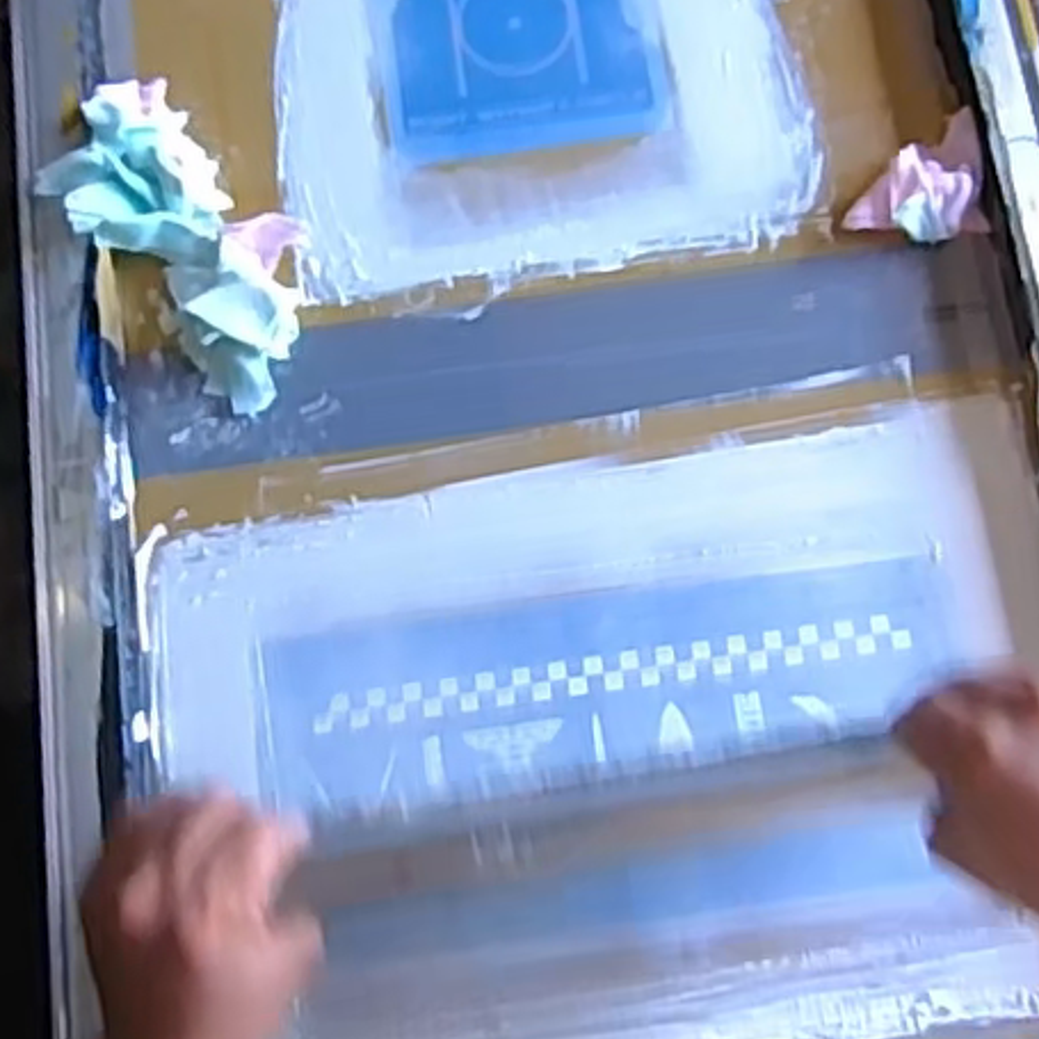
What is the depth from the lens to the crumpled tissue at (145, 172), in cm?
65.9
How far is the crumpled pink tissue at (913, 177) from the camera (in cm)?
66.1
